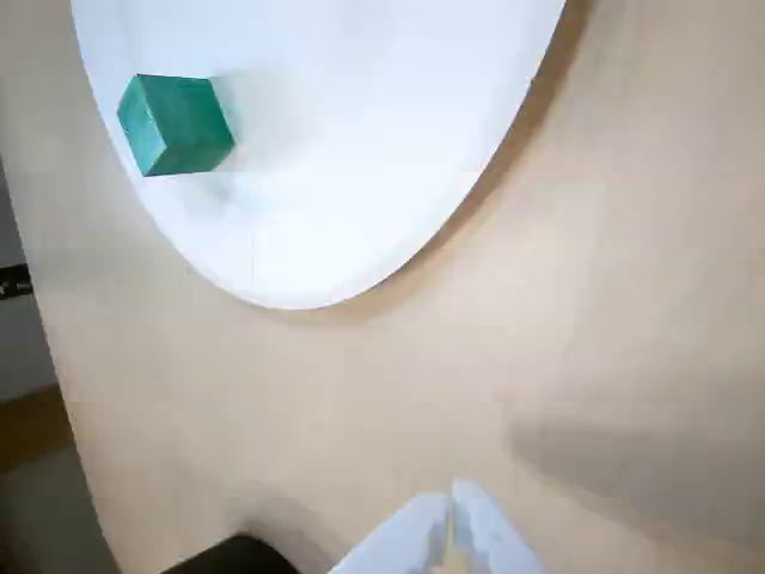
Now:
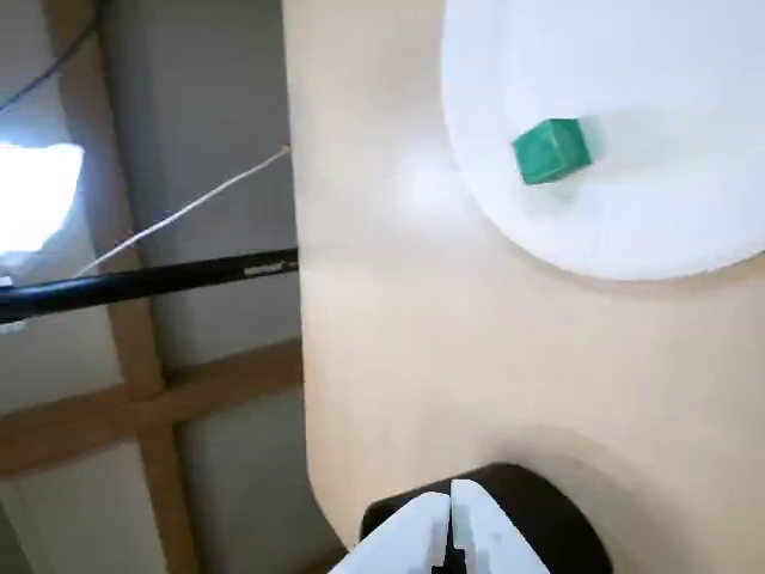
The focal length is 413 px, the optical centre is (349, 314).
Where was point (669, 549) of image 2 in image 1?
out of view
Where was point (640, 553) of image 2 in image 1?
out of view
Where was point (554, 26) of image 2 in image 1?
out of view
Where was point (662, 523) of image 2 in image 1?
out of view
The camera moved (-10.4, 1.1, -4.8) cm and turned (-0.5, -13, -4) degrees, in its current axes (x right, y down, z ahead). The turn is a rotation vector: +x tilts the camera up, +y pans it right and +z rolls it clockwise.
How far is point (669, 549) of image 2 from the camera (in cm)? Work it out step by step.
Match in image 1: out of view, so can't triangulate
Depth by eye ≈ 18.8 cm
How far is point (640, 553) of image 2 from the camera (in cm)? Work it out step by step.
Match in image 1: out of view, so can't triangulate
Depth by eye ≈ 20.0 cm
